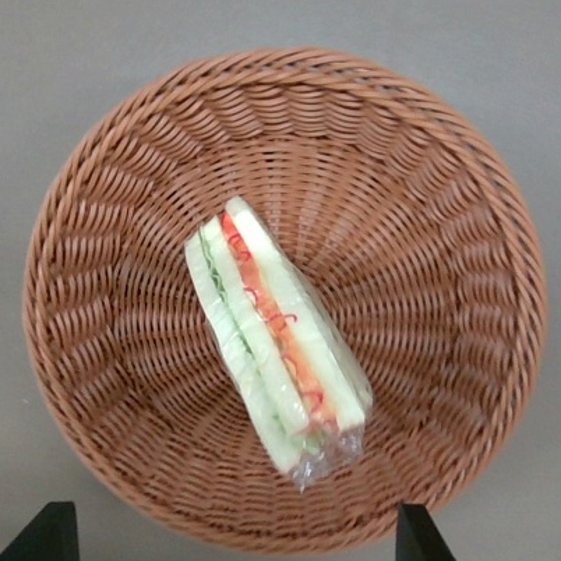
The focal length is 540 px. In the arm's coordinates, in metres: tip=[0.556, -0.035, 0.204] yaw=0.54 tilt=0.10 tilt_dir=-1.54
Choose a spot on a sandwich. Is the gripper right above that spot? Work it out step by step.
Sandwich: at (277, 345)
Where the gripper would land: (263, 402)
Error right in the image ≈ 0.006 m
Error up in the image ≈ 0.023 m
Image right, in the arm's axes = (cos(yaw), sin(yaw)) = (cos(0.54), sin(0.54)) = (0.858, 0.514)
Image up, in the arm's axes = (-sin(yaw), cos(yaw)) = (-0.514, 0.858)
Move = error right × image right + error up × image up = 0.006 × (0.858, 0.514) + 0.023 × (-0.514, 0.858) = (-0.007, 0.023) m
New position = tip + move = (0.556, -0.035) + (-0.007, 0.023) = (0.549, -0.012) m
Distance to move = √((-0.007)² + 0.023²) = 0.024 m
Lined up (within 0.02 m)? 0.024 ≥ 0.02, so no
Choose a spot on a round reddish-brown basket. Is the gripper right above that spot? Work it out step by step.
Round reddish-brown basket: at (110, 207)
Where the gripper would land: (263, 402)
Error right in the image ≈ -0.095 m
Error up in the image ≈ 0.087 m
Image right, in the arm's axes = (cos(yaw), sin(yaw)) = (cos(0.54), sin(0.54)) = (0.858, 0.514)
Image up, in the arm's axes = (-sin(yaw), cos(yaw)) = (-0.514, 0.858)
Move = error right × image right + error up × image up = -0.095 × (0.858, 0.514) + 0.087 × (-0.514, 0.858) = (-0.126, 0.026) m
New position = tip + move = (0.556, -0.035) + (-0.126, 0.026) = (0.430, -0.009) m
Distance to move = √((-0.126)² + 0.026²) = 0.129 m
Lined up (within 0.02 m)? 0.129 ≥ 0.02, so no
